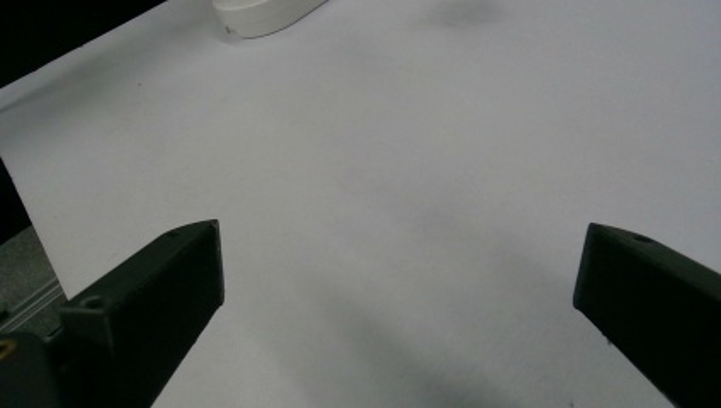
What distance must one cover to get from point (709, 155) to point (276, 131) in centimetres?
23.8

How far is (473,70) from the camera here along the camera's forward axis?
0.246 metres

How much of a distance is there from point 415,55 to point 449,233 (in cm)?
15.7

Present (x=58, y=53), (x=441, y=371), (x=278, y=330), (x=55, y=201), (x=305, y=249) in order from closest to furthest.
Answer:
(x=441, y=371)
(x=278, y=330)
(x=305, y=249)
(x=55, y=201)
(x=58, y=53)

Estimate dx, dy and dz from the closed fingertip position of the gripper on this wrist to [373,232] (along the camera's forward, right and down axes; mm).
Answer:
(76, -2, 6)

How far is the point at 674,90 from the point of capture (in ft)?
0.636

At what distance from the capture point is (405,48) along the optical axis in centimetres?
28.1

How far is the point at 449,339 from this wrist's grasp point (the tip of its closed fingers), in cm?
6.4

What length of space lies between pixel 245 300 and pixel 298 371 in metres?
0.047

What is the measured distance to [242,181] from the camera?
0.773 ft

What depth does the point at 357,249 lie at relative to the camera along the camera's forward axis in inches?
7.26

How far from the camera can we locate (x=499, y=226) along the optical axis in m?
0.172

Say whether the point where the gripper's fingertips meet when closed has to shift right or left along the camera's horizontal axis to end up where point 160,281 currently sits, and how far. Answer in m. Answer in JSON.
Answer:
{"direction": "left", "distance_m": 0.047}

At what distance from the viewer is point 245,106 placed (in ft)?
0.943

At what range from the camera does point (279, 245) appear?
0.648ft

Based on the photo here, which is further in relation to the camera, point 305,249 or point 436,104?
point 436,104

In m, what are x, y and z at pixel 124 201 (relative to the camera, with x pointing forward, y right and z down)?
(0.253, -0.161, -0.002)

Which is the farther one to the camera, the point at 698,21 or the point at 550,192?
the point at 698,21

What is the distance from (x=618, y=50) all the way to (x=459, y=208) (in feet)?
0.490

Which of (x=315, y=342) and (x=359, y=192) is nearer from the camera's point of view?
(x=315, y=342)

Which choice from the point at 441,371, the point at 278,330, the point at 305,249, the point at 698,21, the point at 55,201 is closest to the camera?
the point at 441,371

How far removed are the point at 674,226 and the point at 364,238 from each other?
0.133 meters

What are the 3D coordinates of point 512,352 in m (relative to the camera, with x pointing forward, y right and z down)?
(0.140, 0.058, 0.056)

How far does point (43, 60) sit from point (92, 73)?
0.146 metres

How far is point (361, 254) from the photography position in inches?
7.18

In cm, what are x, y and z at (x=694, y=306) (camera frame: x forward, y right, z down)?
(6.2, 5.7, 1.7)

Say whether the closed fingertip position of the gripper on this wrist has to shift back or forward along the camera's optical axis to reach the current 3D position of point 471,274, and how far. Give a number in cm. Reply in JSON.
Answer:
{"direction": "forward", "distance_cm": 5.0}
